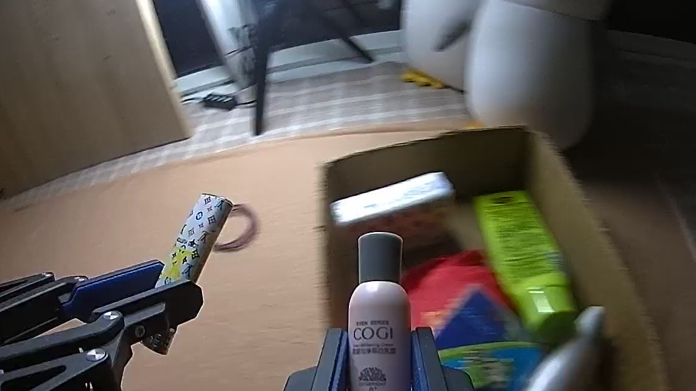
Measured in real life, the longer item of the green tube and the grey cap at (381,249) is the green tube.
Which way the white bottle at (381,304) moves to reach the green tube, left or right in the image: right.
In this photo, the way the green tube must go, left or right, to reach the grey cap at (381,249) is left.
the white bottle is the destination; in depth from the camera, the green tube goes closer
